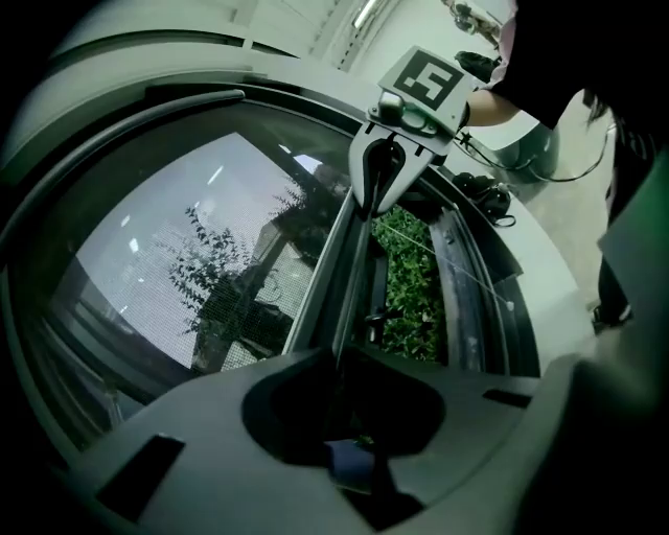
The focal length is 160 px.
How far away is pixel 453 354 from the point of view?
278 millimetres

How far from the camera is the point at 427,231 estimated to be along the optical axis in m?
0.64

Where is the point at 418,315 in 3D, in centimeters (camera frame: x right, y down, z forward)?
(28.9, 16.6, 51.0)

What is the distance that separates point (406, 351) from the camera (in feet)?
1.66

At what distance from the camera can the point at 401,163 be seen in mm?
157

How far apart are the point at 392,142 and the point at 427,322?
50.9 cm

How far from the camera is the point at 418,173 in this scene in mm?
154

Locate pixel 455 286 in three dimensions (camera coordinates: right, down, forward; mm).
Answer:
(289, 46, 331)

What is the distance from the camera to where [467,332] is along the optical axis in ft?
0.86

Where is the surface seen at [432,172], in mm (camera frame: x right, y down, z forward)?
(301, -303, 410)

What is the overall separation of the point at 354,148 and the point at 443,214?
1.387 feet

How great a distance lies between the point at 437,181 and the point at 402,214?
496 mm

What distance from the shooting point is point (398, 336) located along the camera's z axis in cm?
55.9

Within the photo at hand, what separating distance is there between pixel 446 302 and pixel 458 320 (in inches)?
2.28

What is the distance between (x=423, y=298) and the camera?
52.2cm

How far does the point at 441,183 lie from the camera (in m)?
0.42

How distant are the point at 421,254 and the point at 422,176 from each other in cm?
32.5
